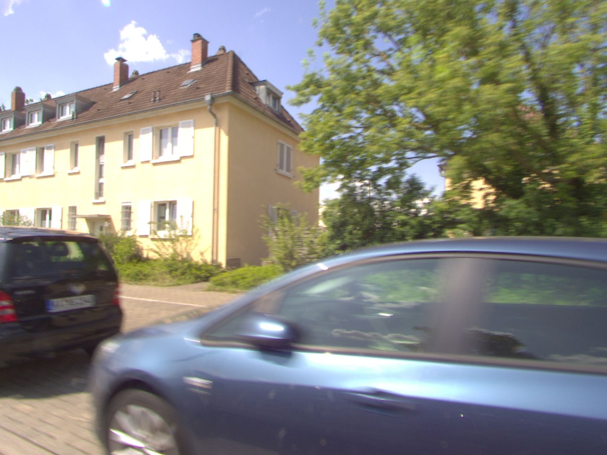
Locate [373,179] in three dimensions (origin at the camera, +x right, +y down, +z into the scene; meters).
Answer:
(2.18, -1.44, 12.45)

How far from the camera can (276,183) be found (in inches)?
675

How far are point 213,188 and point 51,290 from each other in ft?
34.2

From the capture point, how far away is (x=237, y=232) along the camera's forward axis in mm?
14391

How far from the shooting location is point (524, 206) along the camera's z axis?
9.98 metres

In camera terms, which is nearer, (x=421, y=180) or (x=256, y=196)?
(x=421, y=180)

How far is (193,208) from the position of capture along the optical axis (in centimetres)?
1435

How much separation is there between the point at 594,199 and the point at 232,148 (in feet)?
35.1

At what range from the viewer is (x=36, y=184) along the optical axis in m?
18.4

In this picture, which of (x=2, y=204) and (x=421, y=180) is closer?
(x=421, y=180)

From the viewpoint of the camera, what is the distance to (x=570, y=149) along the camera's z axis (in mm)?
9084

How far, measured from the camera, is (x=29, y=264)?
4.09 meters

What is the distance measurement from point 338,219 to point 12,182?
18.0 meters

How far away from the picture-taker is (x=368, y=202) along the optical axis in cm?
1116

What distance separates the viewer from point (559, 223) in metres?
9.21

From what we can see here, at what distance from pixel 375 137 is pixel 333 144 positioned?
3178mm

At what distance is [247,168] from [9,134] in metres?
15.3

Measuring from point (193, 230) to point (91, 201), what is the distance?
612 centimetres

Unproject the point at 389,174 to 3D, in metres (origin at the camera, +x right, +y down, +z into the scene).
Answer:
(2.84, -1.70, 13.29)

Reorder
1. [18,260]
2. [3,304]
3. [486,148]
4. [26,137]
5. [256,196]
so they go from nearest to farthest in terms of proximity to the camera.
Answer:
[3,304]
[18,260]
[486,148]
[256,196]
[26,137]

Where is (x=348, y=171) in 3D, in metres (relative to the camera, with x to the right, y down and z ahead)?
(1.42, -1.71, 12.58)

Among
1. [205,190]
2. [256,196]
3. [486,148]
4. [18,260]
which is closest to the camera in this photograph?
[18,260]

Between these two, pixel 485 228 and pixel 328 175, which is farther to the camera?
pixel 328 175
